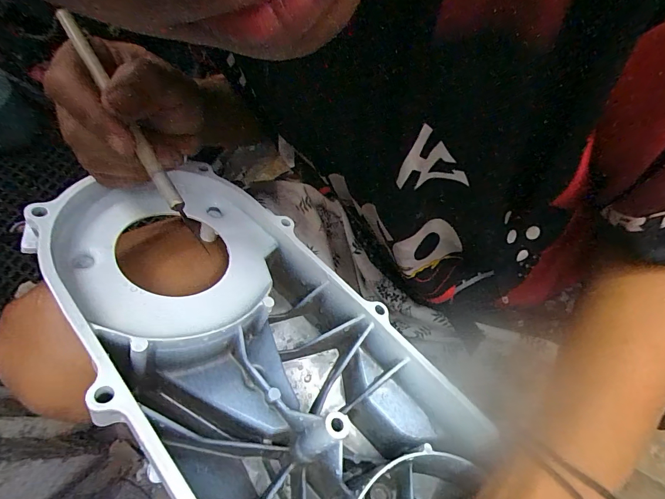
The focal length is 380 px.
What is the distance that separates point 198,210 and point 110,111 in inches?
4.06

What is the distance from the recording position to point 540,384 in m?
0.35

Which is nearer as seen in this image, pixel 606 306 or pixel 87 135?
pixel 87 135

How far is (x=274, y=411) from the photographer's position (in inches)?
9.35

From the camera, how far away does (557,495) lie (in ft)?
0.62

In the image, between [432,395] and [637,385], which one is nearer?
[637,385]

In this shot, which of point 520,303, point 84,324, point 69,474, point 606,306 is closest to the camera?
point 84,324

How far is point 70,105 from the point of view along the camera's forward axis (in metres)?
0.19

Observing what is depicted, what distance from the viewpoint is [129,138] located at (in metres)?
0.19

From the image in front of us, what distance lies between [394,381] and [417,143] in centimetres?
17.0

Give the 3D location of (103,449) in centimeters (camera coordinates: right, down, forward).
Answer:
(-37.3, 32.6, 60.2)

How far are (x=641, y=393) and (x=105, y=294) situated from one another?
0.30 metres

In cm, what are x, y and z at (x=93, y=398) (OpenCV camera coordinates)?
(-10.7, 6.7, 16.5)

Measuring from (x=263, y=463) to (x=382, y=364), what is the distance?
0.10 metres

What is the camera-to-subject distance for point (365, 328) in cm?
26.8

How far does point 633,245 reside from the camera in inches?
8.98

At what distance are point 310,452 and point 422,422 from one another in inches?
3.50

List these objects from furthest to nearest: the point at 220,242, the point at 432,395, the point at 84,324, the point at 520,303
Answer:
1. the point at 520,303
2. the point at 220,242
3. the point at 432,395
4. the point at 84,324

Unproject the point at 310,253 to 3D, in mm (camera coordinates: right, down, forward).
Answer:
(-17, 3, 275)

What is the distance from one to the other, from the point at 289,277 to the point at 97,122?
0.16 metres

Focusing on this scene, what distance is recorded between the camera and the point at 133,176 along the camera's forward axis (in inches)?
8.58

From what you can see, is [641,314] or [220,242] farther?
[220,242]

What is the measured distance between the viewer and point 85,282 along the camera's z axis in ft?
0.69
